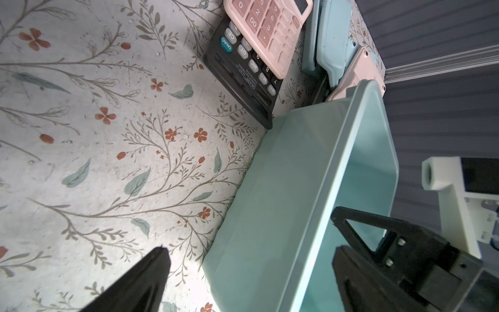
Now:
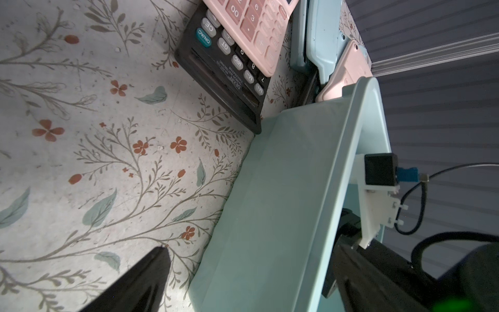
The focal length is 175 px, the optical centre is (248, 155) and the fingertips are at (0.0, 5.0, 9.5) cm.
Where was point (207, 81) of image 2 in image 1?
[228, 81]
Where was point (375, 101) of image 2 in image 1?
[377, 102]
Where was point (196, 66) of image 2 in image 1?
[220, 68]
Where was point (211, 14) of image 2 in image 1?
[233, 25]
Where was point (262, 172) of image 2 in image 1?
[272, 163]
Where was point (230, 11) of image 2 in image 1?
[249, 22]
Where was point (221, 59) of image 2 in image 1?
[239, 62]
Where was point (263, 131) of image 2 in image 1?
[274, 127]
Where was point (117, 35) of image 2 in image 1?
[158, 42]
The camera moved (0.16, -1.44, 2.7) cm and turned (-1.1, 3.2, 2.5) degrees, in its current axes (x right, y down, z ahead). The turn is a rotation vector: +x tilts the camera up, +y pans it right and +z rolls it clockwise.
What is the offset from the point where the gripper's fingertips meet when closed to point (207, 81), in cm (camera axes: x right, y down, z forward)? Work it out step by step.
In image 1: (228, 81)
Lens distortion: small
With the camera's turn undone = (228, 81) rotated by (1.1, -3.2, -2.5) degrees = (214, 78)
Shift in x = 214 - 207 = 7 px, too small to triangulate
Depth by eye ≈ 15.8 cm
Right of the camera ≈ -3.7 cm
Down from the camera ≈ -6.3 cm
Offset = (right, down, depth) - fingertips = (-3.7, -6.3, 15.8) - (0.0, 5.0, 9.5) = (-3.7, -11.3, 6.3) cm
Between the fingers? no
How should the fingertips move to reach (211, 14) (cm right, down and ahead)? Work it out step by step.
In image 1: (233, 25)
Lens distortion: small
With the camera's turn undone = (233, 25) rotated by (1.1, -3.2, -2.5) degrees = (217, 20)
Shift in x = 217 - 211 = 6 px, too small to triangulate
Depth by eye ≈ 17.8 cm
Right of the camera ≈ -3.8 cm
Down from the camera ≈ -13.4 cm
Offset = (right, down, depth) - fingertips = (-3.8, -13.4, 17.8) - (0.0, 5.0, 9.5) = (-3.8, -18.4, 8.3) cm
Between the fingers? no
